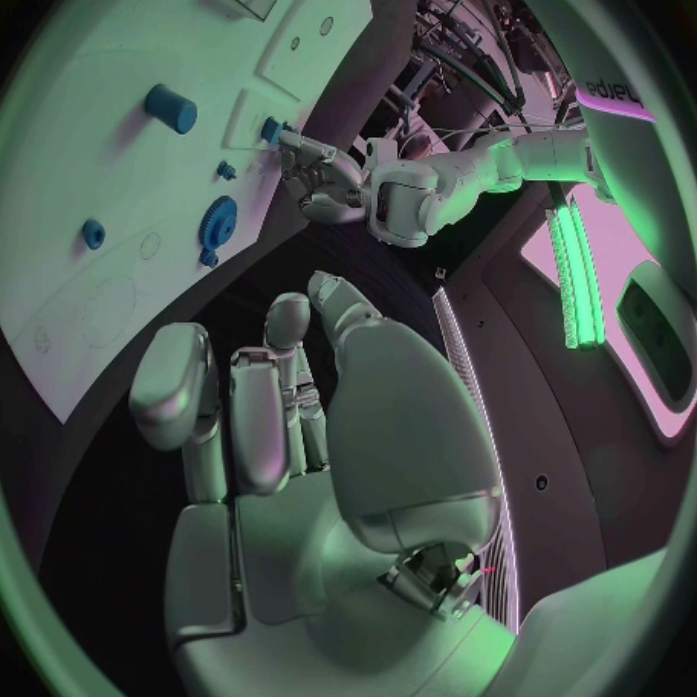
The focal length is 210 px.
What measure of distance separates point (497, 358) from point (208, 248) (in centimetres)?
229.8

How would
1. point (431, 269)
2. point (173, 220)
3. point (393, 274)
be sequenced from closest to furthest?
point (173, 220)
point (393, 274)
point (431, 269)

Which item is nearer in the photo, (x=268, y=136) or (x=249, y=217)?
(x=268, y=136)

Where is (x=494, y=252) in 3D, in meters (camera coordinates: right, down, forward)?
(2.037, -1.060, 2.342)

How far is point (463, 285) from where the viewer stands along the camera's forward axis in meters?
2.646

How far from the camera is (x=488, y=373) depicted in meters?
1.789

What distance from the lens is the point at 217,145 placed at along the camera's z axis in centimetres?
13.8

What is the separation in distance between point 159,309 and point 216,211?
0.120 meters

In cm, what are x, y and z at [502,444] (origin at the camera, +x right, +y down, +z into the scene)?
(128.5, 63.3, 137.5)

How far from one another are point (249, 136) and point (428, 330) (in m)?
2.334

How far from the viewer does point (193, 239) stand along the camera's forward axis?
189 mm

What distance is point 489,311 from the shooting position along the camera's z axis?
208.4 cm

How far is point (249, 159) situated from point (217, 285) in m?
0.210

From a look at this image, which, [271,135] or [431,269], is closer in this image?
[271,135]

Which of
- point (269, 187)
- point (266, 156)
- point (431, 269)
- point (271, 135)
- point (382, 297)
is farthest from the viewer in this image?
point (431, 269)

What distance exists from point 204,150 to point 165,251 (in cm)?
9.1

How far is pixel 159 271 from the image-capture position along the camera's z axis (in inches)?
6.19

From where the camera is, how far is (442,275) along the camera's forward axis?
305.5 cm

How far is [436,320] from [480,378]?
1034 mm

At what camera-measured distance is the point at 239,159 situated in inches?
7.13

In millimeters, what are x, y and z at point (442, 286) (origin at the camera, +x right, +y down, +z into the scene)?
(1525, -800, 3089)

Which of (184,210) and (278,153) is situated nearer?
(184,210)

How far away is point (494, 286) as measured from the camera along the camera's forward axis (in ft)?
7.056
